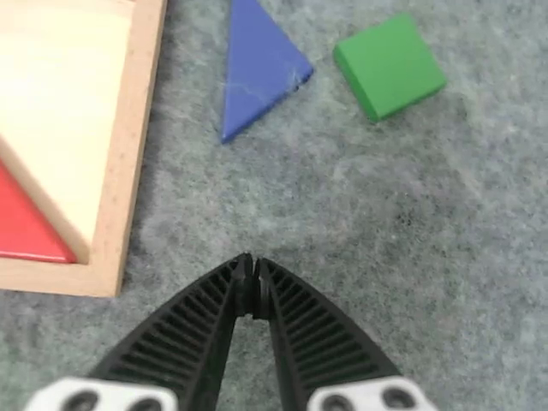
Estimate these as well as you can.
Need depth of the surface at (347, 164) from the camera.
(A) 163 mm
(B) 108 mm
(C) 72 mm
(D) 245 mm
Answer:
(A) 163 mm
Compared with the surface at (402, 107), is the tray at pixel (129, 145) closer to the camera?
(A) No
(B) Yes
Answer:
(B) Yes
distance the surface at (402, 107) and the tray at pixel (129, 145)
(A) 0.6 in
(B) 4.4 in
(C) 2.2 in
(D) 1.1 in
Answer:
(B) 4.4 in
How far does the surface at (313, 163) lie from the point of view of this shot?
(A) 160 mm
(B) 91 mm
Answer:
(A) 160 mm
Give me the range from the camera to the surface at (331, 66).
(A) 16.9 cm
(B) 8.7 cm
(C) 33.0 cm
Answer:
(A) 16.9 cm
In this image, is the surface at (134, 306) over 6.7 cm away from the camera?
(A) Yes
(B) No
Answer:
(A) Yes
